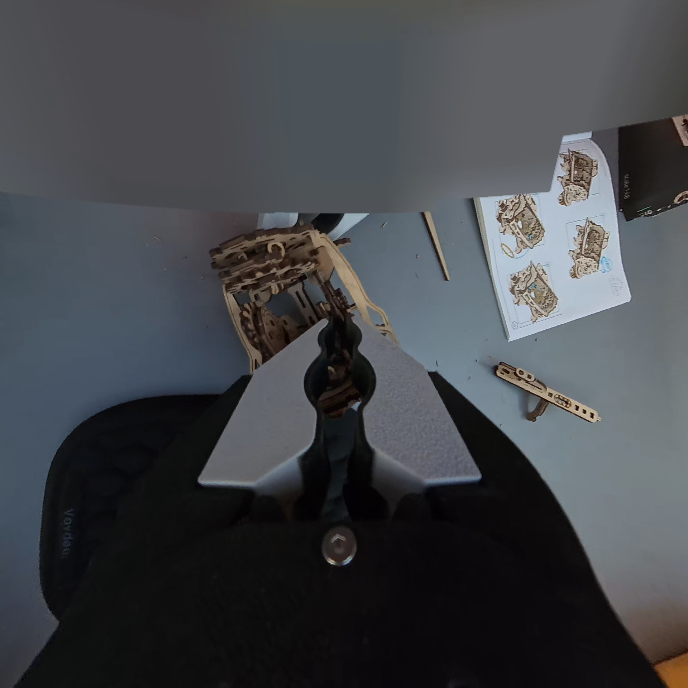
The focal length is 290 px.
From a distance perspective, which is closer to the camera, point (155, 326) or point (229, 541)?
point (229, 541)

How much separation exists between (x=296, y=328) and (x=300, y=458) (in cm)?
8.8

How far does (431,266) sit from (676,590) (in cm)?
37.2

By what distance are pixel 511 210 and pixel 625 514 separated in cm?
28.2

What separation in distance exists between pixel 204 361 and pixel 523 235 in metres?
0.262

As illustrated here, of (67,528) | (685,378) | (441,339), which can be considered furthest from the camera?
(685,378)

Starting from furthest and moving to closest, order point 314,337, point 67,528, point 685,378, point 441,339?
point 685,378 → point 441,339 → point 67,528 → point 314,337

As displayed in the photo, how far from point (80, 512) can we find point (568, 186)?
406 mm

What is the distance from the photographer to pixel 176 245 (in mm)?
180

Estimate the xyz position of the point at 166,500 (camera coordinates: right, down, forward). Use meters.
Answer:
(-0.037, 0.033, 0.061)

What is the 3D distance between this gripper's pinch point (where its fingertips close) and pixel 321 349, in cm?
4.8

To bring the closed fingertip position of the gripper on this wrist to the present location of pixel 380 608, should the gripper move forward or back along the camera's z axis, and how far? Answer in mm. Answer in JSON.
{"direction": "back", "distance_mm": 110}

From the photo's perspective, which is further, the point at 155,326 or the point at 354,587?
the point at 155,326

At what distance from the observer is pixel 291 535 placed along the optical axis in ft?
0.169

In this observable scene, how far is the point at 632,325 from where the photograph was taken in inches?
10.48

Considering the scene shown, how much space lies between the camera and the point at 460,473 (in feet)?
0.215

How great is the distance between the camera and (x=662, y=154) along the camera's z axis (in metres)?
0.238

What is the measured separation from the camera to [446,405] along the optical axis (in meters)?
0.083

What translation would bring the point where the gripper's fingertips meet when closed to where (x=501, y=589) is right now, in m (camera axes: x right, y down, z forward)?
(0.026, 0.051, -0.108)

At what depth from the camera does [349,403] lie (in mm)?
144

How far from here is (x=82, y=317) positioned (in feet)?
0.547

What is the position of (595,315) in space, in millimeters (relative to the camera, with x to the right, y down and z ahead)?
(223, -25, 256)

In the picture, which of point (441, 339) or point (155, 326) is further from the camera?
point (441, 339)

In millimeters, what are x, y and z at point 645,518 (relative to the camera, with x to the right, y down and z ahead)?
(271, 157, 259)

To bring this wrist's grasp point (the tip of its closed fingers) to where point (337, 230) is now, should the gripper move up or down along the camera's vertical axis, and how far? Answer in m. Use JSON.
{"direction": "up", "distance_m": 0.050}

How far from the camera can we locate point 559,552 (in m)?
0.053

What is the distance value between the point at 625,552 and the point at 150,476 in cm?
37.6
